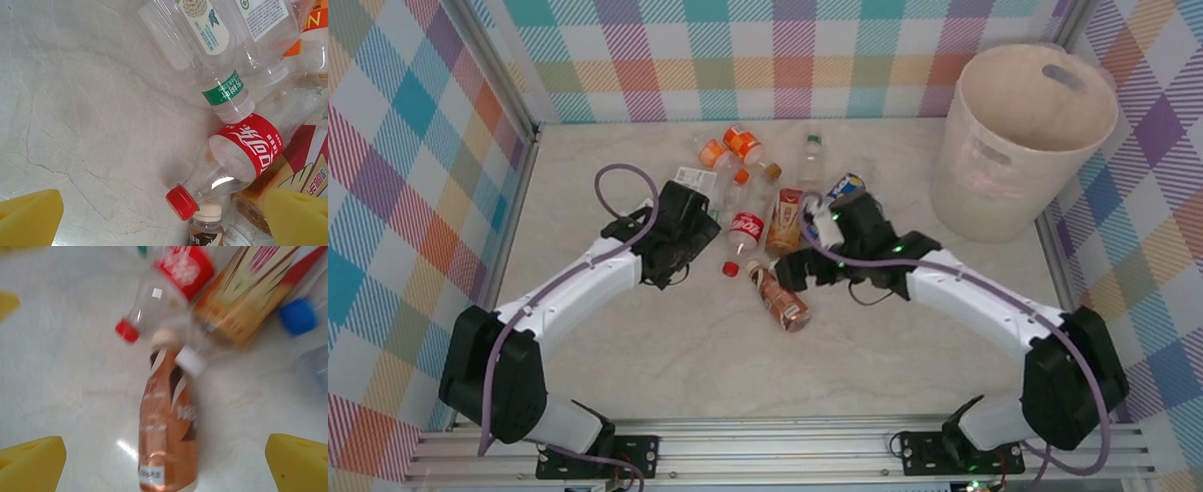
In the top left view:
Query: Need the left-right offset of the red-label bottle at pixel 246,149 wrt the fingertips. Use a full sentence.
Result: The side-to-side move that centers the gripper on the red-label bottle at pixel 246,149 is 8.0 cm right.
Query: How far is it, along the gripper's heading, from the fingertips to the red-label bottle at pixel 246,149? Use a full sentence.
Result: Measured along the approach axis, the fingertips are short of the red-label bottle at pixel 246,149 by 9.2 cm.
